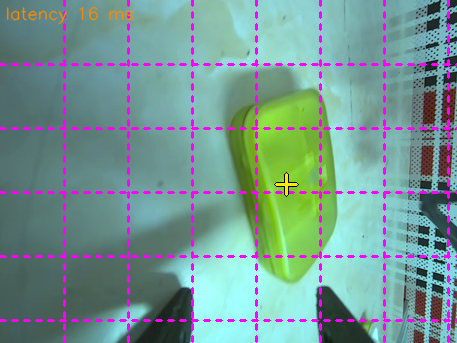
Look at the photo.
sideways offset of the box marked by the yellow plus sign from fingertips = 18 millimeters to the right.
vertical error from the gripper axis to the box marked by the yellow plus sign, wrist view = 32 millimeters up.
